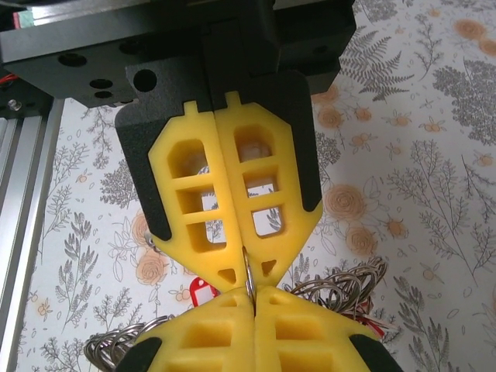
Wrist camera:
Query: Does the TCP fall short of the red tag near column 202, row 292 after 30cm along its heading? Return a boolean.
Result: False
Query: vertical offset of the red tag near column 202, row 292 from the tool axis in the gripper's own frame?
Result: Down by 12.9cm.
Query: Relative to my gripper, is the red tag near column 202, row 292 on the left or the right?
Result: Left.
